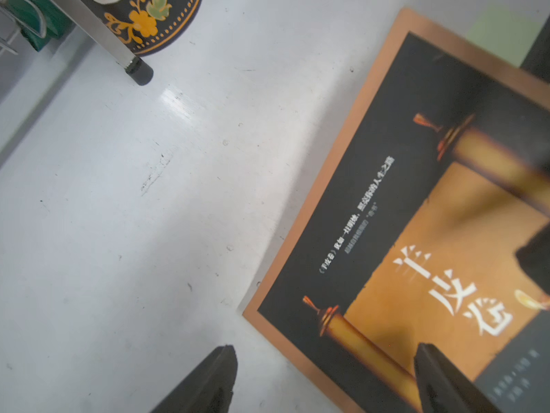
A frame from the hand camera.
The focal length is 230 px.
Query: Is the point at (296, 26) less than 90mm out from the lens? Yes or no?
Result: No.
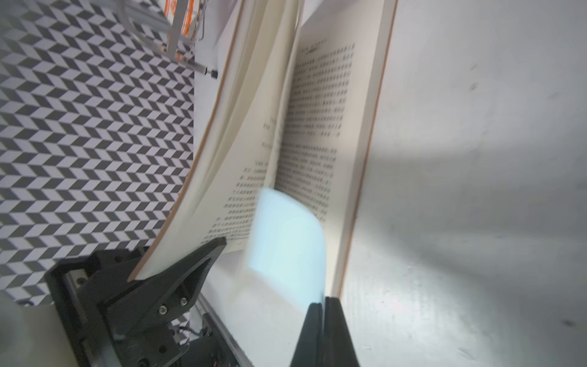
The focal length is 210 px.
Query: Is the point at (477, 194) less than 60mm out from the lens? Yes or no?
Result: No.
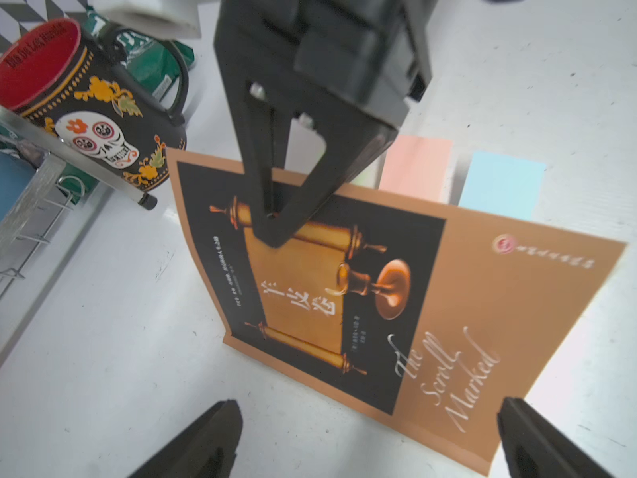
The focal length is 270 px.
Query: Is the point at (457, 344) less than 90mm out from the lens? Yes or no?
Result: No.
